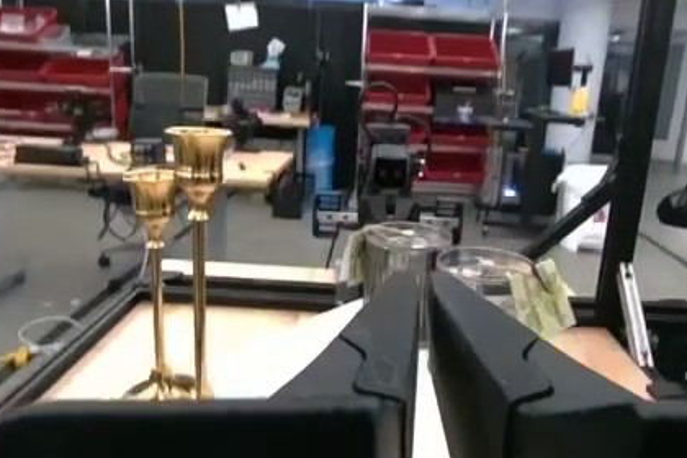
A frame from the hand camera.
[request] How far should I advance the hand so its fingertips are level with the brass candle stick holder @ 198,143?
[reply] Roughly 15.0 cm
[request] What is the lateral distance, with direction, from the gripper tips to the brass candle stick holder @ 198,143?
[reply] 9.5 cm left
